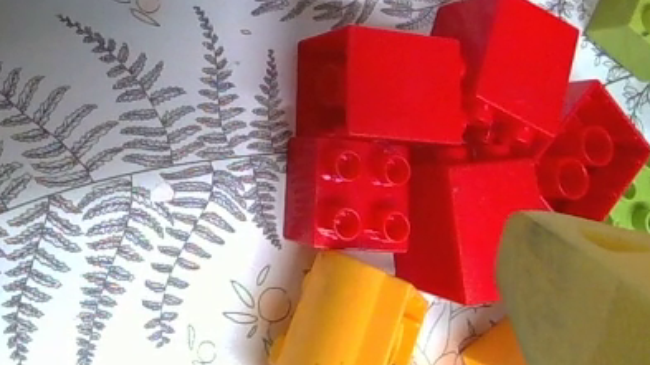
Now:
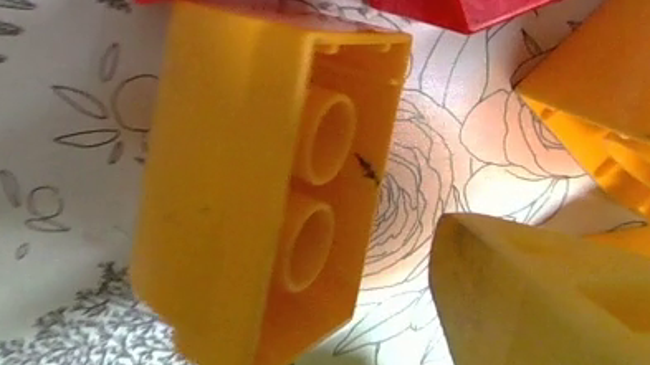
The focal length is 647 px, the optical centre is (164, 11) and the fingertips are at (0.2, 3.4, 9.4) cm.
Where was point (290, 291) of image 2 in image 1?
out of view
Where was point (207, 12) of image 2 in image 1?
[355, 261]
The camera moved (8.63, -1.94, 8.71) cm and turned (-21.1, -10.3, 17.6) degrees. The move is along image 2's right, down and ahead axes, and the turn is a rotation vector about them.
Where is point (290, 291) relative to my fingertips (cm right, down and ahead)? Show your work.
Match in image 1: out of view, so can't triangulate
Depth ≈ 9.3 cm
Right of the camera = (x - centre x) · depth / focal length = (290 - 164) · 9.3 / 647 = 1.8 cm
Down from the camera = (y - centre y) · depth / focal length = (291 - 11) · 9.3 / 647 = 4.0 cm
Offset = (right, down, depth) - fingertips = (1.8, 4.0, 9.3) - (0.2, 3.4, 9.4) = (1.6, 0.6, -0.1) cm
Between the fingers? yes
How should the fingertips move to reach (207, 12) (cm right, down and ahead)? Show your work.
Match in image 1: (355, 261)
Lens distortion: small
Corrected for the turn = (355, 261) rotated by (21.1, 10.3, -17.6) degrees = (508, -64)
Parallax in x = 508 - 207 = 301 px
Pixels from centre = 508 - 164 = 344 px
Depth = (focal length · move right - pixels from centre · move ahead) / parallax = (647 · 8.63 - 344 · 8.71) / 301 = (5583.61 - 2996.24) / 301 = 2587.37 / 301 = 8.6 cm
Right of the camera = (x - centre x) · depth / focal length = (207 - 164) · 8.6 / 647 = 0.6 cm
Down from the camera = (y - centre y) · depth / focal length = (12 - 11) · 8.6 / 647 = 0.0 cm
Offset = (right, down, depth) - fingertips = (0.6, 0.0, 8.6) - (0.2, 3.4, 9.4) = (0.4, -3.4, -0.8) cm
Between the fingers? no
